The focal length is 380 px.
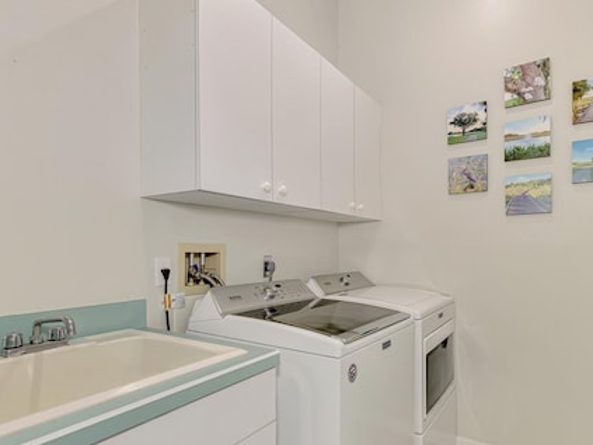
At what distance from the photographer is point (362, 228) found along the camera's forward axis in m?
2.74

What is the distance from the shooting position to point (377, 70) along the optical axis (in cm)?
277

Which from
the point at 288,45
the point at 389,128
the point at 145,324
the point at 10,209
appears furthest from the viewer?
the point at 389,128

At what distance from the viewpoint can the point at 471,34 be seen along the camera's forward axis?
7.91ft

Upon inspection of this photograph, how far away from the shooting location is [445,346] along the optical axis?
211 centimetres

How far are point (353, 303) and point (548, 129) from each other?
4.78ft

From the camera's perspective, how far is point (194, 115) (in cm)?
140

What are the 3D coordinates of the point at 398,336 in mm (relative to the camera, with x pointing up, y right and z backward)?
(-490, 440, -1571)

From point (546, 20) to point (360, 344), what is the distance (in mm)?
2135

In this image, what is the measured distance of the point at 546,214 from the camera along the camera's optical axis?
81.9 inches

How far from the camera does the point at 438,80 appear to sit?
2510 mm

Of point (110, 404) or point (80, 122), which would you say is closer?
point (110, 404)

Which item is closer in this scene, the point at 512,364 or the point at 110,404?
the point at 110,404

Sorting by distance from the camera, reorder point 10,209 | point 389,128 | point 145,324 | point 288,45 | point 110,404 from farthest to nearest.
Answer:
point 389,128, point 288,45, point 145,324, point 10,209, point 110,404

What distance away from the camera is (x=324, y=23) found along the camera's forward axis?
282 centimetres

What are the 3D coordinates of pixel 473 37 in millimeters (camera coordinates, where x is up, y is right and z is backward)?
(1135, 1099, -2405)

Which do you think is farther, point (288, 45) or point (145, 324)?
point (288, 45)

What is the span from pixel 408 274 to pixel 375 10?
6.21 ft

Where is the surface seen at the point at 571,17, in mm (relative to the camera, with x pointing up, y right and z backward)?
(1101, 1495, -2097)

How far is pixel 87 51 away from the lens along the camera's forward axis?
4.66ft

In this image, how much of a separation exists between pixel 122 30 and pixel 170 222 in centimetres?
75

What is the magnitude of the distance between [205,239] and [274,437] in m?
0.95

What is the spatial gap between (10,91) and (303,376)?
129 cm
